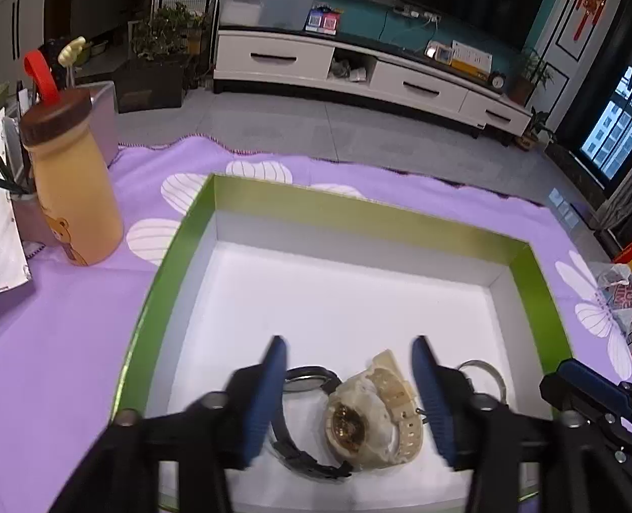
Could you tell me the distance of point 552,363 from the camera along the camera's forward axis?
17.6 centimetres

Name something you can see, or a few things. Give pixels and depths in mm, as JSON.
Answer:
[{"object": "cream watch", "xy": [372, 423], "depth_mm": 139}, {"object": "box", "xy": [523, 271], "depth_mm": 233}]

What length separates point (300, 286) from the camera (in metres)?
0.248

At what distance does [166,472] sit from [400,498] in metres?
0.148

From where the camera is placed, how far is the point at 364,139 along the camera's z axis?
4.638 feet

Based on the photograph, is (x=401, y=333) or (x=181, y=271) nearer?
(x=181, y=271)

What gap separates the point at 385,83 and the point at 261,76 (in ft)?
2.200

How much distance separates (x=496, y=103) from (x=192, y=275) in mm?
2085

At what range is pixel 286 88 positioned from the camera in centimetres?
151.7

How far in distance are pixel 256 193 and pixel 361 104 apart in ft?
5.445

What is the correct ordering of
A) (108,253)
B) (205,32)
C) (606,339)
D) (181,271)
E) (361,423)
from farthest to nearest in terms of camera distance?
(205,32), (606,339), (108,253), (181,271), (361,423)

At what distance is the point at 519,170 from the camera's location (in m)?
1.688

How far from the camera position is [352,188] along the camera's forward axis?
0.352m

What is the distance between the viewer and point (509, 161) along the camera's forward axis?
68.55 inches

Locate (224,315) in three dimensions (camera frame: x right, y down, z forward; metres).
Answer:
(-0.068, 0.043, 0.219)

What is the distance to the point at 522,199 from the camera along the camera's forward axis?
1.471ft

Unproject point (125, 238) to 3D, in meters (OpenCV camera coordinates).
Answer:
(-0.177, -0.018, 0.248)

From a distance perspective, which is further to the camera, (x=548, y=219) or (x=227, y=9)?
(x=227, y=9)
